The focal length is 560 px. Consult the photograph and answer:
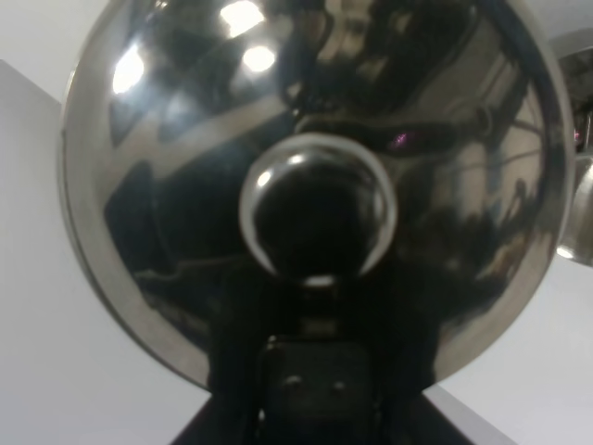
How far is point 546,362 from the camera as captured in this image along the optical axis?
38.1 cm

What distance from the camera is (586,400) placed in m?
0.40

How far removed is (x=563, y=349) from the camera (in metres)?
0.36

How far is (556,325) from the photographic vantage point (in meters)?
0.34

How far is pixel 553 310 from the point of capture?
32.4 centimetres

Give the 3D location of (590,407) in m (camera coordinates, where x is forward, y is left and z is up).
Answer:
(0.407, -0.212, -0.134)

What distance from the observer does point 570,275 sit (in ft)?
0.95

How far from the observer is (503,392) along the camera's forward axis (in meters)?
0.46

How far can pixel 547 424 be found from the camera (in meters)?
0.47

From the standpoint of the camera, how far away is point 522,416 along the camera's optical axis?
477mm
